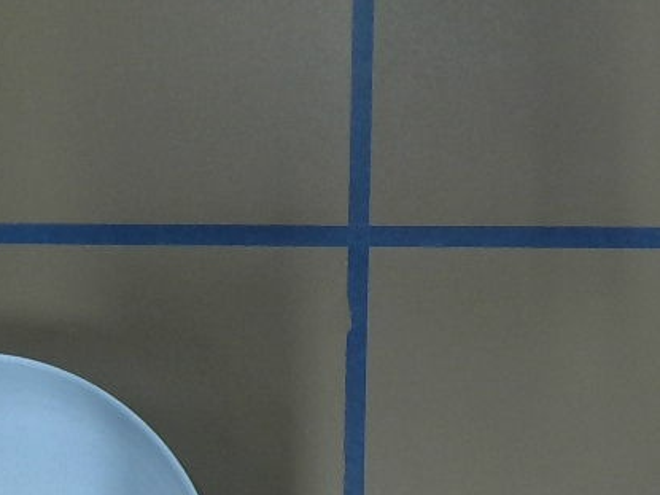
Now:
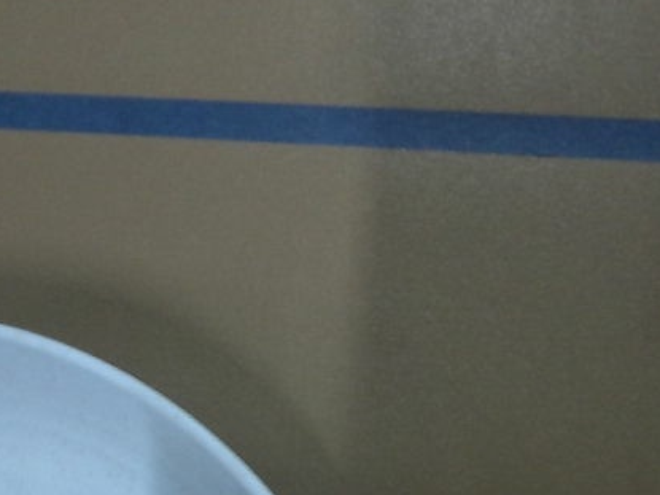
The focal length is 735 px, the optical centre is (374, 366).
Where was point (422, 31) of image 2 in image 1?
[207, 184]
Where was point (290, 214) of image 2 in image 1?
[149, 283]
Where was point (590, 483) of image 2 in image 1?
[305, 404]
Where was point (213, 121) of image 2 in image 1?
[105, 236]
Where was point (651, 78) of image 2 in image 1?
[321, 204]
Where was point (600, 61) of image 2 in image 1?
[296, 196]
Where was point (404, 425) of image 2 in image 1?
[216, 384]
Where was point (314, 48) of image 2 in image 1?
[153, 195]
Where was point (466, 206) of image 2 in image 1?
[237, 274]
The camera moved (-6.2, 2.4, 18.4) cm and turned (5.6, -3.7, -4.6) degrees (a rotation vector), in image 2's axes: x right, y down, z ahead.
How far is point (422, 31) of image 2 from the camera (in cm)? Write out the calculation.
In image 1: (207, 184)
Lens distortion: small
Without the rotation = (207, 184) rotated by (-5.6, 3.7, 4.6) degrees = (271, 250)
Disparity in y = 250 − 31 = 219 px
Pixels from centre = 250 − 366 = -116 px
Depth = (focal length × move down − pixels from centre × move ahead) / disparity = (735 × 2.4 − (-116) × 18.4) / 219 = (1764 − (-2134.4)) / 219 = 3898.4 / 219 = 17.8 cm
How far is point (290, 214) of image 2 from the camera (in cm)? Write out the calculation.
In image 1: (149, 283)
Lens distortion: small
Without the rotation = (149, 283) rotated by (-5.6, 3.7, 4.6) degrees = (206, 340)
Disparity in y = 340 − 214 = 126 px
Pixels from centre = 340 − 366 = -26 px
Depth = (focal length × move down − pixels from centre × move ahead) / disparity = (735 × 2.4 − (-26) × 18.4) / 126 = (1764 − (-478.4)) / 126 = 2242.4 / 126 = 17.8 cm
